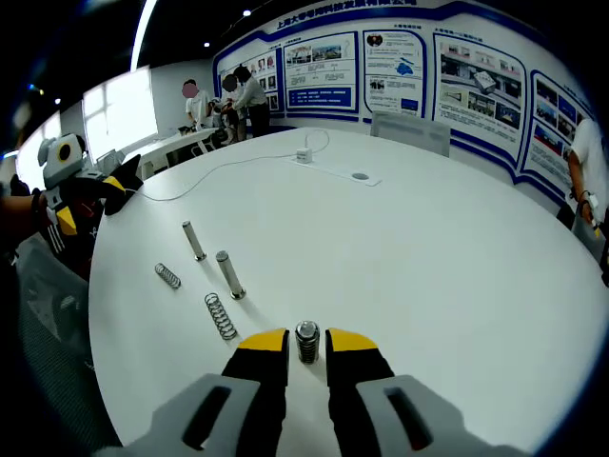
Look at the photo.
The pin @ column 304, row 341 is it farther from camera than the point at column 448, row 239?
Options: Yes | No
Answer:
No
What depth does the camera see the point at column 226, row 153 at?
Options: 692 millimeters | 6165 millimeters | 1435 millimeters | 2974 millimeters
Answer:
692 millimeters
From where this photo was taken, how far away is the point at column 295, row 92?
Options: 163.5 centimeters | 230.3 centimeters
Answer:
230.3 centimeters
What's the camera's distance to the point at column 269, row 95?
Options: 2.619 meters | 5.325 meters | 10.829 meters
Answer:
2.619 meters
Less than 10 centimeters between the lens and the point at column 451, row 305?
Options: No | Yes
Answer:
No
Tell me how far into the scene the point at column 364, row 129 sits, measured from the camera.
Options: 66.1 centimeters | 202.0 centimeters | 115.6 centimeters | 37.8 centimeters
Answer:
202.0 centimeters
